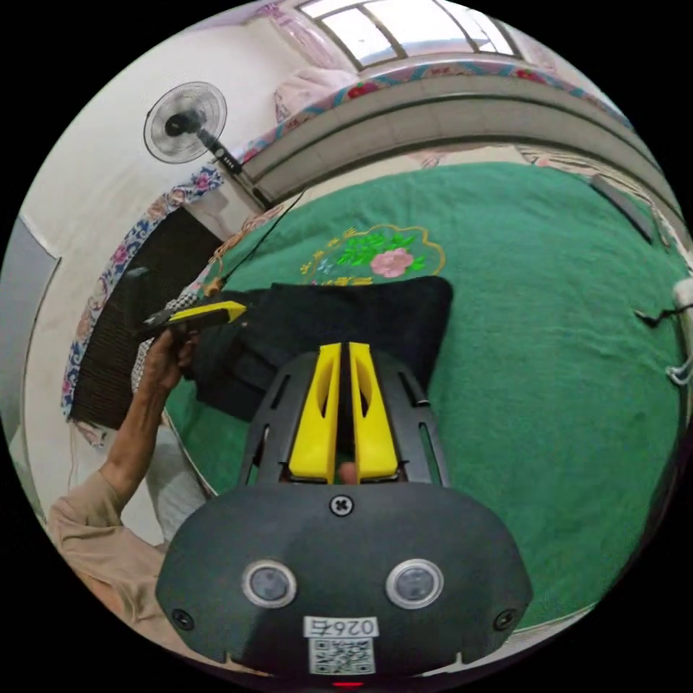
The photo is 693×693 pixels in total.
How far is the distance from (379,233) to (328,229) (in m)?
0.151

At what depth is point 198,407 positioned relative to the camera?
1.218 feet

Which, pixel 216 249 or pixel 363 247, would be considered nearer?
pixel 363 247

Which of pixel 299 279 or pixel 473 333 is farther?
pixel 299 279

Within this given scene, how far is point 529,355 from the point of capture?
0.145 metres

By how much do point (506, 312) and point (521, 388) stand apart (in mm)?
79

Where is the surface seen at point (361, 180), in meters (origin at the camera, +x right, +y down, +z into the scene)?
(0.038, -0.488, 0.462)

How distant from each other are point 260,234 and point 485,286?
71.0 cm

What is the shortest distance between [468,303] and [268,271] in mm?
458

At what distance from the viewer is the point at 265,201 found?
3.261 feet

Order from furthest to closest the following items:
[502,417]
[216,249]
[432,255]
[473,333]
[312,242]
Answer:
[216,249] > [312,242] > [432,255] > [473,333] > [502,417]

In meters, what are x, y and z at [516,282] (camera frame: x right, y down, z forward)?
(0.189, -0.077, 0.174)

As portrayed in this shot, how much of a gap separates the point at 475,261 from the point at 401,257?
0.106 m

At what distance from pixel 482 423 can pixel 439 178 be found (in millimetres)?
449

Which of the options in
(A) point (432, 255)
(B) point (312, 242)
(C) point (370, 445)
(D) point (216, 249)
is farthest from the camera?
(D) point (216, 249)

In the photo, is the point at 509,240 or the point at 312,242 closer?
the point at 509,240

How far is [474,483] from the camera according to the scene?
13.0 cm

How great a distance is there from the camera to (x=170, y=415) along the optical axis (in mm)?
448

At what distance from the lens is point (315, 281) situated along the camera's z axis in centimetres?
34.9

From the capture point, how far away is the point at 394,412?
77 mm

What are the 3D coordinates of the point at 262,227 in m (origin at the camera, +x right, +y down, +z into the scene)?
(-0.322, -0.468, 0.644)

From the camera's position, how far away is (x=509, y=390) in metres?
0.146

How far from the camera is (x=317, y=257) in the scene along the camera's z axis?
0.381 m
